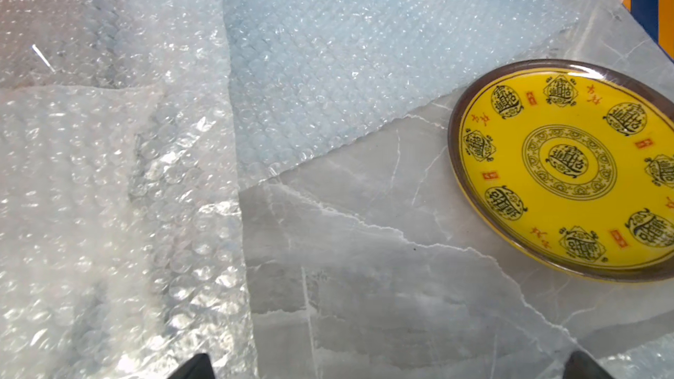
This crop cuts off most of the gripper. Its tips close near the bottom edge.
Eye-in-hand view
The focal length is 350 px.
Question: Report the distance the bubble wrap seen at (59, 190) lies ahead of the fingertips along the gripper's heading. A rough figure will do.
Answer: 81 mm

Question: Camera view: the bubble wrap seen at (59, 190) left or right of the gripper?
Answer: Left

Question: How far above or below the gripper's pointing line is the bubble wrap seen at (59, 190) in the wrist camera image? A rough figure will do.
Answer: 7 mm up

